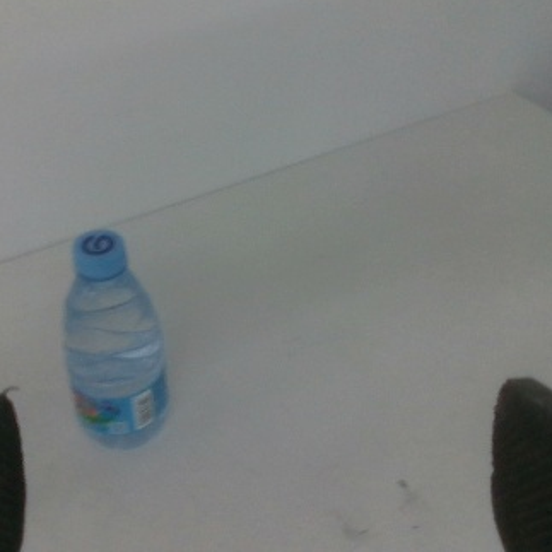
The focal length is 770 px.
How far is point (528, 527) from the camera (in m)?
0.107
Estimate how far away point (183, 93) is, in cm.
68.1
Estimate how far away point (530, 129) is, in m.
0.850
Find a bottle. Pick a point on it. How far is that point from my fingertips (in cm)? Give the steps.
Where the fingertips would meet: pixel (265, 433), depth ≈ 11.9 cm
Bottle: pixel (113, 323), depth ≈ 46.6 cm
Forward = object depth − fingertip depth = 46.6 − 11.9 = 34.7 cm
Right of the fingertips ≈ -8.1 cm
Down from the fingertips ≈ 1.7 cm
Total distance = √(forward² + right² + down²) = √(34.7² + (-8.1)² + 1.7²) = 35.7 cm
